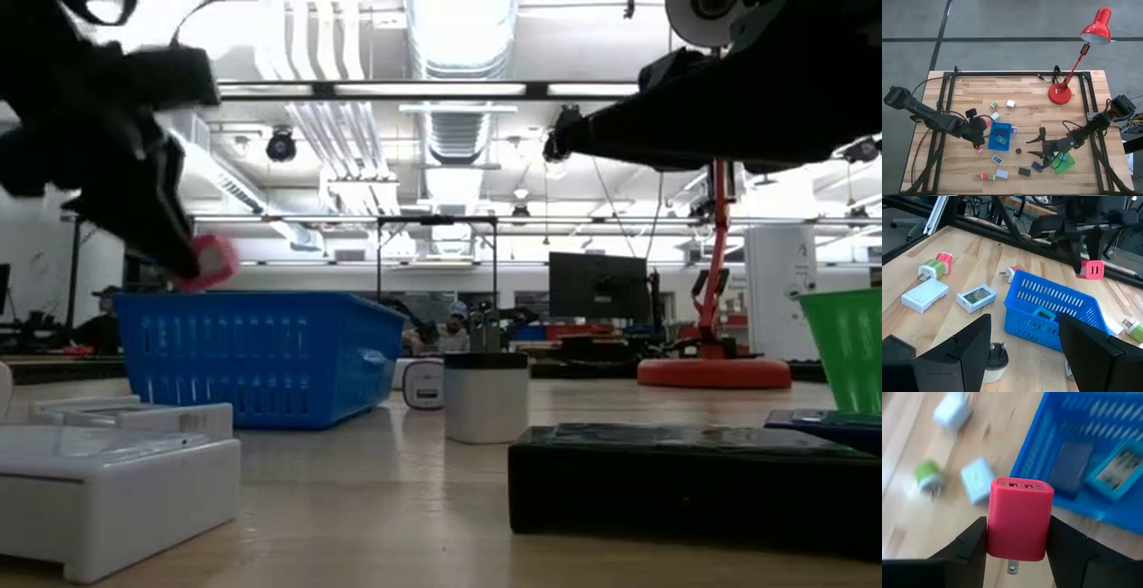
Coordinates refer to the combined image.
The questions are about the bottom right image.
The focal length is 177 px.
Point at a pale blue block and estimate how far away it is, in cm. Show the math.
Position in the image: (976, 485)
Edges: (964, 487), (992, 472)
Size in pixels = sqrt((992 - 964)^2 + (487 - 472)^2) = 32 px
Physical size ≈ 3.7 cm
Distance from the camera = focal length * physical size / size in pixels = 177 * 3.7 / 32 = 20.5 cm
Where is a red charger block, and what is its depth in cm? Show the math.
Position in the image: (1019, 518)
Edges: (988, 515), (1049, 522)
Size in pixels = sqrt((1049 - 988)^2 + (522 - 515)^2) = 61 px
Physical size ≈ 3.1 cm
Distance from the camera = focal length * physical size / size in pixels = 177 * 3.1 / 61 = 9.0 cm
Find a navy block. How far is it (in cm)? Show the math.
Position in the image: (1071, 467)
Edges: (1060, 494), (1079, 442)
Size in pixels = sqrt((1079 - 1060)^2 + (494 - 442)^2) = 55 px
Physical size ≈ 6.0 cm
Distance from the camera = focal length * physical size / size in pixels = 177 * 6.0 / 55 = 19.3 cm
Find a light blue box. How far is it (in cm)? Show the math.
Position in the image: (1122, 465)
Edges: (1110, 453), (1137, 479)
Size in pixels = sqrt((1137 - 1110)^2 + (479 - 453)^2) = 37 px
Physical size ≈ 3.4 cm
Distance from the camera = focal length * physical size / size in pixels = 177 * 3.4 / 37 = 16.3 cm
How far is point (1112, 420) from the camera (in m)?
0.17
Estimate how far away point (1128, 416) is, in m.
0.16
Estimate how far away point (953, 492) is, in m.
0.23
